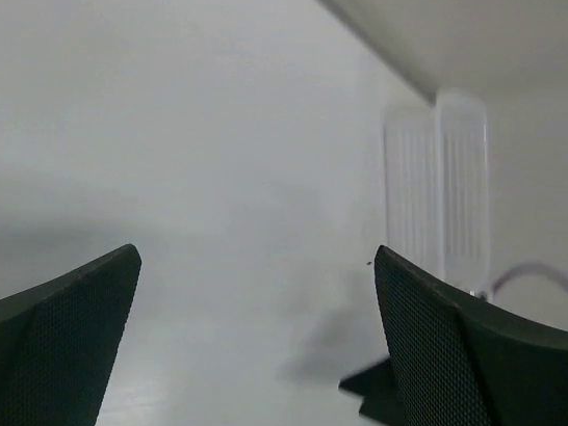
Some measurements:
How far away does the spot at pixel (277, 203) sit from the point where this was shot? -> about 484 mm
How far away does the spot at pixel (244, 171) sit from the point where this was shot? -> about 442 mm
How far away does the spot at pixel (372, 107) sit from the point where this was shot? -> about 661 mm
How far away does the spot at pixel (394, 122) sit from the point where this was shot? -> about 679 mm
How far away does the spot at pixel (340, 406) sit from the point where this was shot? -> about 601 mm
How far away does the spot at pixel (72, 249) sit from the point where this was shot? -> about 304 mm
